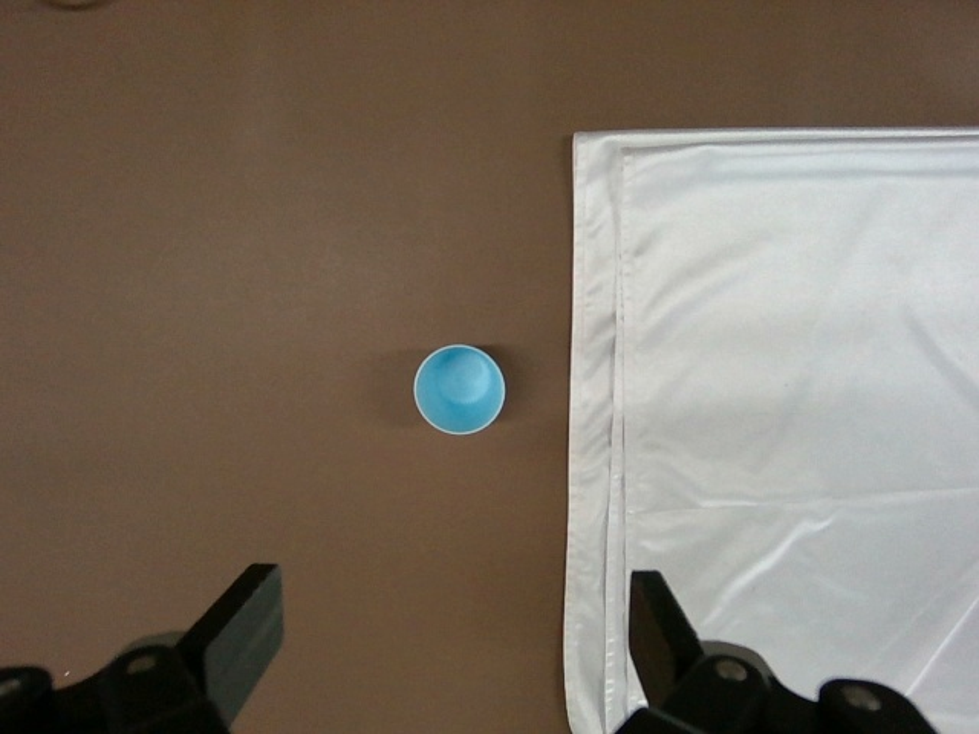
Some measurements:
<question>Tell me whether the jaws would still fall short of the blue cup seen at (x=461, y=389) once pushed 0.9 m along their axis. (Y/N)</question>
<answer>N</answer>
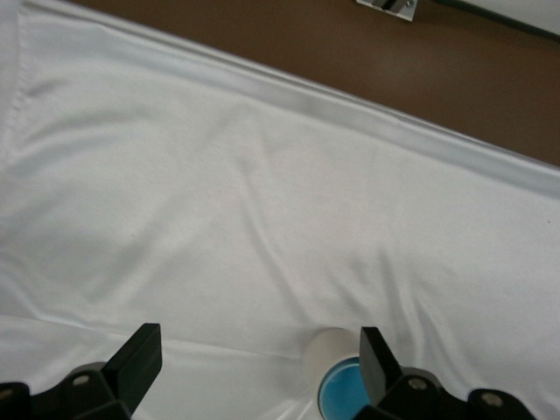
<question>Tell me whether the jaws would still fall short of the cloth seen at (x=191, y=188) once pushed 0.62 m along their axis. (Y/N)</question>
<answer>N</answer>
